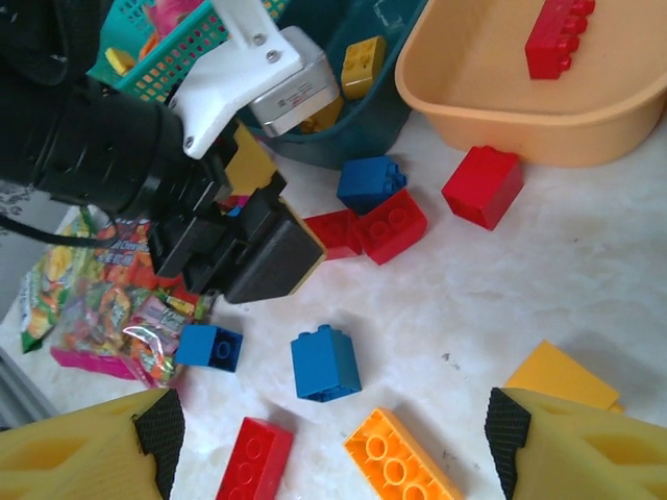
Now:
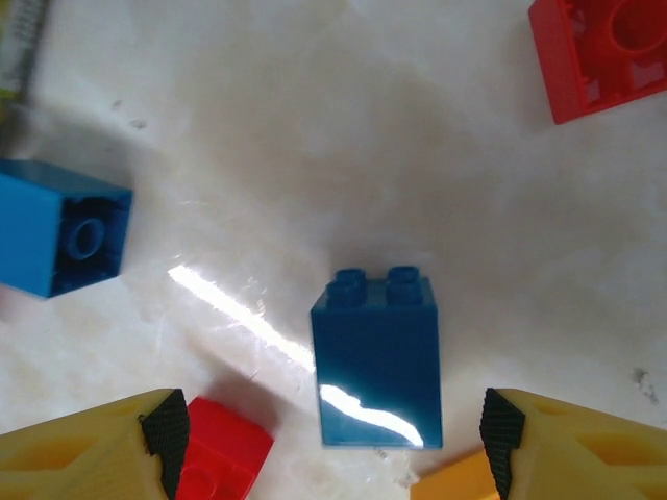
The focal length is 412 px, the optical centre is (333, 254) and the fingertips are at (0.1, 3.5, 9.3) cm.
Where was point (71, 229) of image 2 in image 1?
[218, 343]
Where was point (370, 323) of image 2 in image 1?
[310, 340]
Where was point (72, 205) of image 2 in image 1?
[219, 332]
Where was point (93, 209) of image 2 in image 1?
[227, 338]
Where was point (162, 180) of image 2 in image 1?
[253, 328]
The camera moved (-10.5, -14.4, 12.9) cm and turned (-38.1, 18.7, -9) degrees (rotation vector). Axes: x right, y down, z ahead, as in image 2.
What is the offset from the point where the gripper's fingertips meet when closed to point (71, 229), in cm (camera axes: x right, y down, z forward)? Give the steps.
In image 1: (218, 343)
Lens distortion: small
Without the rotation = (218, 343) rotated by (38.1, -18.7, 9) degrees = (32, 1)
Shift in y = 1 - 229 = -228 px
Pixels from centre = 1 - 254 = -253 px
Depth = (focal length × move down - pixels from centre × move ahead) / shift = (412 × (-14.4) - (-253) × 12.9) / (-228) = (-5932.8 - (-3263.7)) / (-228) = -2669.1 / (-228) = 11.7 cm
Right of the camera ≈ -7.6 cm
Down from the camera ≈ -0.7 cm
From the fingertips = (right, down, depth) - fingertips = (-7.6, -0.7, 11.7) - (0.1, 3.5, 9.3) = (-7.7, -4.2, 2.4) cm
Between the fingers? no
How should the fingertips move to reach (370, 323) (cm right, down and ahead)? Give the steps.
In image 1: (310, 340)
Lens distortion: small
Without the rotation = (310, 340) rotated by (38.1, -18.7, 9) degrees = (161, 25)
Shift in y = 25 - 323 = -298 px
Pixels from centre = 25 - 254 = -229 px
Depth = (focal length × move down - pixels from centre × move ahead) / shift = (412 × (-14.4) - (-229) × 12.9) / (-298) = (-5932.8 - (-2954.1)) / (-298) = -2978.7 / (-298) = 10.0 cm
Right of the camera = (x - centre x) × depth / focal length = (370 - 333) × 10.0 / 412 = 0.9 cm
Down from the camera = (y - centre y) × depth / focal length = (323 - 254) × 10.0 / 412 = 1.7 cm
From the fingertips = (right, down, depth) - fingertips = (0.9, 1.7, 10.0) - (0.1, 3.5, 9.3) = (0.8, -1.8, 0.7) cm
Between the fingers? maybe
